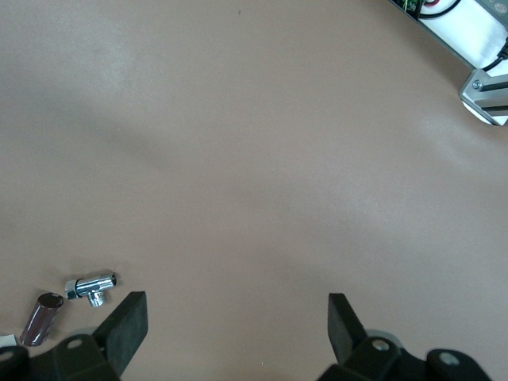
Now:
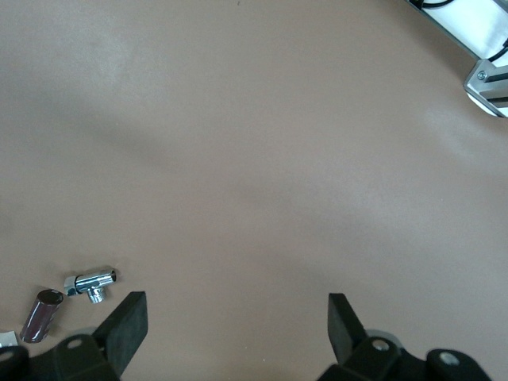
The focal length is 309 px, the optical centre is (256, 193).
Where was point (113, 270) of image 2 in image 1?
[114, 274]
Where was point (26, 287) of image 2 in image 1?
[27, 291]
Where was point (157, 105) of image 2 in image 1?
[159, 112]
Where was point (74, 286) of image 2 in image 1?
[74, 290]
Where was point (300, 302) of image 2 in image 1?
[298, 305]
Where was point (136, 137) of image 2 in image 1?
[137, 143]
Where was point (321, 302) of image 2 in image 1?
[320, 304]
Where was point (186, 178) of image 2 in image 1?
[186, 184]
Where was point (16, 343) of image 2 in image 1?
[16, 344]
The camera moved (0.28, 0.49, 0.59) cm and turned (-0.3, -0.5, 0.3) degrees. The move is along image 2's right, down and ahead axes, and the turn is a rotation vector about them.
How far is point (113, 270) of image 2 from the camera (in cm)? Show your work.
Same point in image 1: (114, 274)
Lens distortion: small
With the camera's turn undone = (114, 274) rotated by (0.3, 0.5, -0.3) degrees = (118, 273)
Disparity in x = 118 − 113 = 5 px, too small to triangulate
Depth ≈ 40.2 cm
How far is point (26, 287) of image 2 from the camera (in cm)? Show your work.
Same point in image 1: (27, 291)
Lens distortion: small
With the camera's turn undone = (27, 291) rotated by (0.3, 0.5, -0.3) degrees = (32, 290)
Disparity in x = 32 − 26 = 6 px, too small to triangulate
Depth ≈ 39.5 cm
